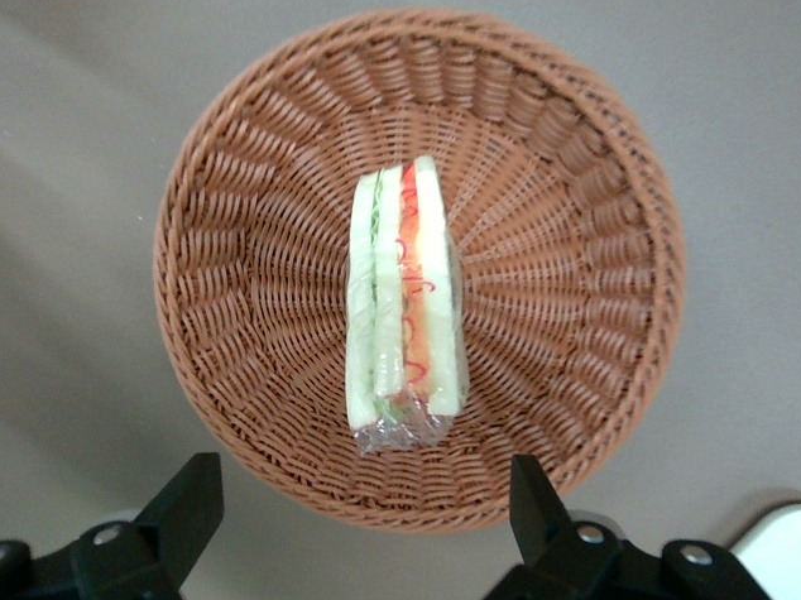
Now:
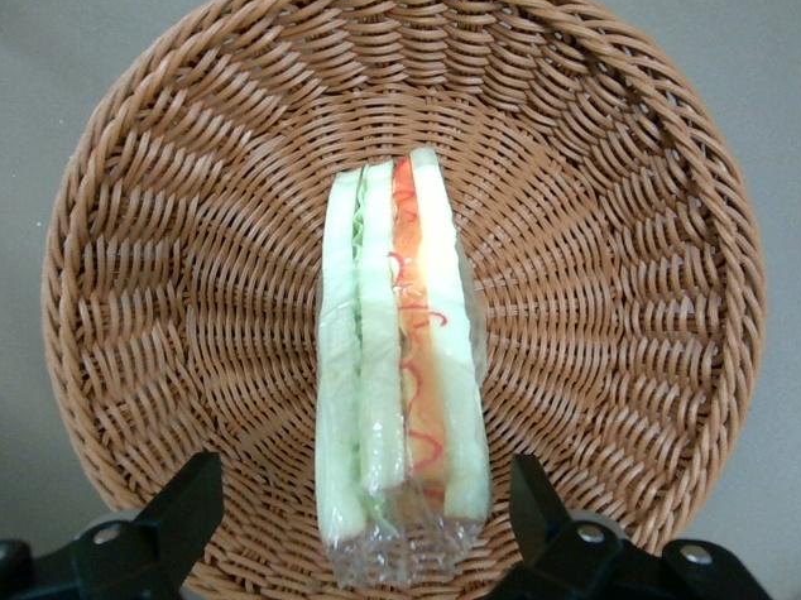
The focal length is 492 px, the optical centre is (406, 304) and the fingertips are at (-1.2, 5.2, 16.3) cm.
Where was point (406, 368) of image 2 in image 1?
[405, 320]
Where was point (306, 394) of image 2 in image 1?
[341, 343]
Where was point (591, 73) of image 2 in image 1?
[550, 96]
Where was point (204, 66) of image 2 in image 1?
[261, 102]
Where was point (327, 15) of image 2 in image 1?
[350, 60]
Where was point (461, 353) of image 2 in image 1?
[442, 309]
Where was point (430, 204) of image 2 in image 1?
[426, 201]
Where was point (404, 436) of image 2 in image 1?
[402, 363]
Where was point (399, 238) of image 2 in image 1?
[403, 228]
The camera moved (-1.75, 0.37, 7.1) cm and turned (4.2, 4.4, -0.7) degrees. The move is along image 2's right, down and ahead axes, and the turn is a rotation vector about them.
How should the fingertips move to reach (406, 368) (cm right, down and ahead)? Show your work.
In image 1: (405, 320)
Lens distortion: small
Corrected for the turn = (405, 320) rotated by (-4.2, -4.4, 0.7) degrees = (367, 356)
Disparity in x = 367 − 406 = -39 px
Pixels from centre = 367 − 406 = -39 px
Depth = (focal length × move right − pixels from centre × move ahead) / disparity = (492 × (-1.75) − (-39) × 7.1) / (-39) = (-861 − (-276.9)) / (-39) = -584.1 / (-39) = 15.0 cm
Right of the camera = (x − centre x) × depth / focal length = (406 − 406) × 15.0 / 492 = 0.0 cm
Down from the camera = (y − centre y) × depth / focal length = (368 − 304) × 15.0 / 492 = 2.0 cm
From the fingertips = (right, down, depth) − fingertips = (0.0, 2.0, 15.0) − (-1.2, 5.2, 16.3) = (1.2, -3.2, -1.3) cm
Between the fingers? no
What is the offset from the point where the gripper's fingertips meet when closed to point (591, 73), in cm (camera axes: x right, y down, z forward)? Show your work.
In image 1: (550, 96)
Lens distortion: small
Corrected for the turn = (550, 96) rotated by (-4.2, -4.4, 0.7) degrees = (509, 142)
Disparity in x = 509 − 591 = -82 px
Pixels from centre = 509 − 406 = 103 px
Depth = (focal length × move right − pixels from centre × move ahead) / disparity = (492 × (-1.75) − 103 × 7.1) / (-82) = (-861 − 731.3) / (-82) = -1592.3 / (-82) = 19.4 cm
Right of the camera = (x − centre x) × depth / focal length = (591 − 406) × 19.4 / 492 = 7.3 cm
Down from the camera = (y − centre y) × depth / focal length = (73 − 304) × 19.4 / 492 = -9.1 cm
From the fingertips = (right, down, depth) − fingertips = (7.3, -9.1, 19.4) − (-1.2, 5.2, 16.3) = (8.5, -14.3, 3.1) cm
Between the fingers? no
